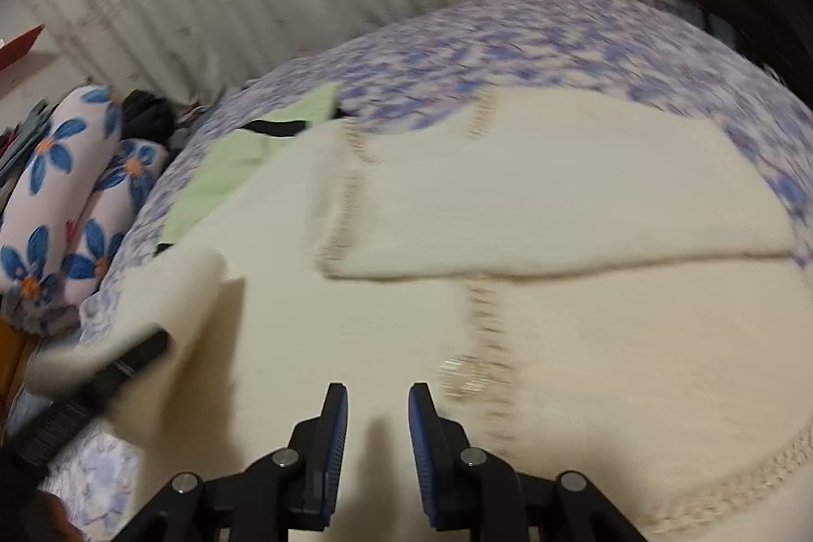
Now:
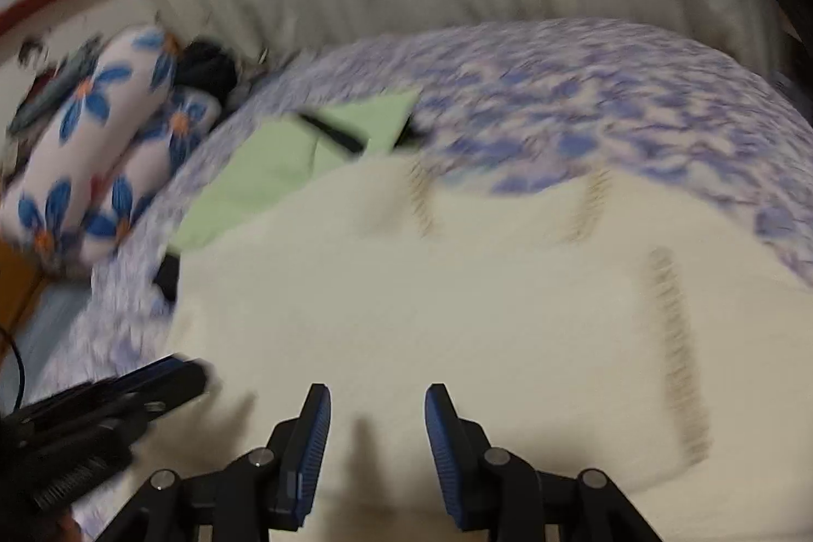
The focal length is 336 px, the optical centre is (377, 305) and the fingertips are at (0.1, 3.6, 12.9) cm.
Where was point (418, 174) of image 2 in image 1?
[354, 129]
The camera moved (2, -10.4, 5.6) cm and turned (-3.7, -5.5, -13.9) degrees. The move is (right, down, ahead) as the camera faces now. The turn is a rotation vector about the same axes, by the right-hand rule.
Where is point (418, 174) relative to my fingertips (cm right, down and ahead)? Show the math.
Match in image 1: (354, 129)
Lens distortion: too large to triangulate
Estimated depth ≈ 27.6 cm
Right of the camera ≈ 3.6 cm
Down from the camera ≈ -11.5 cm
From the fingertips = (right, down, depth) - fingertips = (3.6, -11.5, 27.6) - (0.1, 3.6, 12.9) = (3.5, -15.1, 14.7) cm
Between the fingers? no
